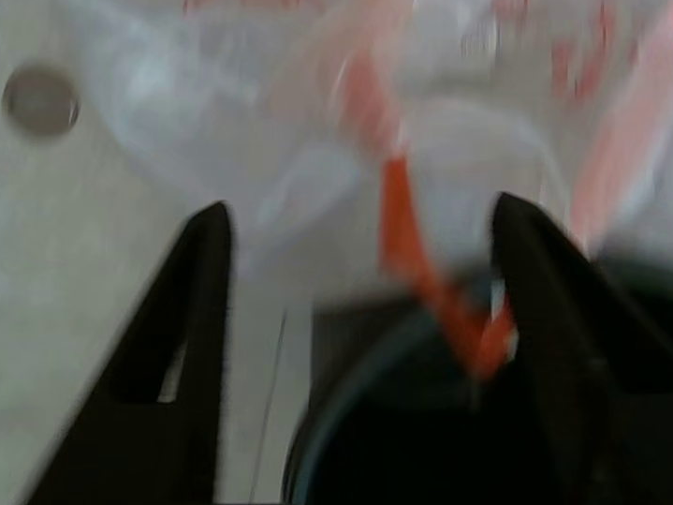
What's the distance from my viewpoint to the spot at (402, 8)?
48.9 centimetres
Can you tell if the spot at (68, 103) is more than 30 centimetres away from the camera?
Yes
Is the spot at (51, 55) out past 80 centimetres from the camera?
No
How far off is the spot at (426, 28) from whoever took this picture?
49.4 centimetres
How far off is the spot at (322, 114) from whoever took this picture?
49.7 centimetres
